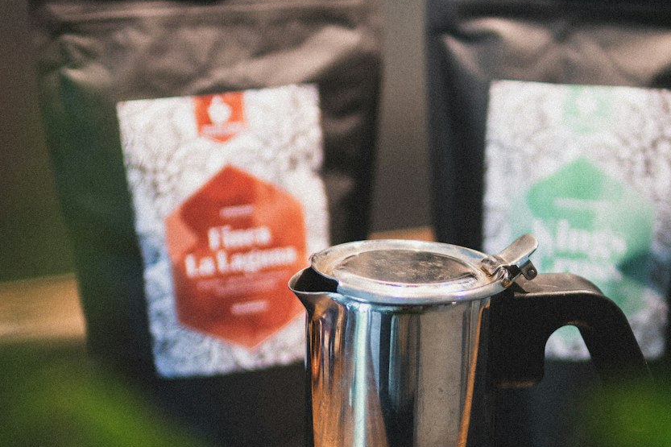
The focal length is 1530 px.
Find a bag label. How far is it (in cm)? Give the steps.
Position in the image: (225, 223)
Edge pixels: (221, 372), (229, 94)
Apparent span = √((229 − 221)² + (372 − 94)²) = 278 px
Physical span ≈ 13.1 cm
Distance from the camera = focal length × physical span / apparent span = 1530 × 13.1 / 278 = 72.1 cm
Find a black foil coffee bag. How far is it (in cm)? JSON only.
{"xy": [603, 146], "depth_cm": 71.9}
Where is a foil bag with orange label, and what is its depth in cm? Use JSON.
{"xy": [210, 174], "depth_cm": 71.4}
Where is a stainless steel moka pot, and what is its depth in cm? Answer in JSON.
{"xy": [423, 420], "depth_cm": 55.1}
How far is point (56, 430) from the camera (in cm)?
76.6
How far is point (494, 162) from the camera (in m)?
0.736
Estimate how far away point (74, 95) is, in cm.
70.0
